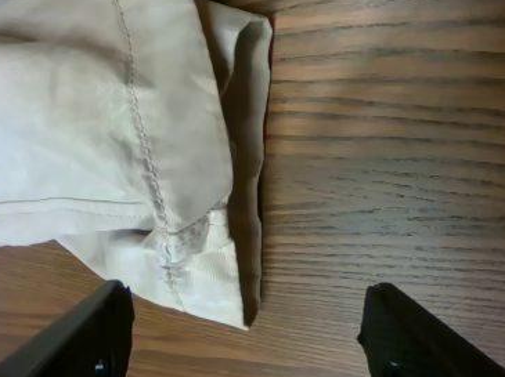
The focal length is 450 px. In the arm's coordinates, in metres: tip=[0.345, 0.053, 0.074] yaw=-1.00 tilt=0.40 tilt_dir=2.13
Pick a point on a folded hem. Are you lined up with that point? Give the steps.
Folded hem: at (181, 171)
Where the gripper would land: (337, 150)
Gap right in the picture ≈ -0.047 m
Gap up in the picture ≈ -0.002 m
Picture right, in the arm's axes = (cos(yaw), sin(yaw)) = (cos(-1.00), sin(-1.00)) = (0.540, -0.841)
Picture up, in the arm's axes = (-sin(yaw), cos(yaw)) = (0.841, 0.540)
Move = gap right · picture right + gap up · picture up = -0.047 · (0.540, -0.841) + (-0.002) · (0.841, 0.540) = (-0.027, 0.038) m
Target = tip + move = (0.345, 0.053) + (-0.027, 0.038) = (0.318, 0.091) m
Length of the move = √((-0.027)² + 0.038²) = 0.047 m
Lined up (within 0.02 m)? 0.047 ≥ 0.02, so no
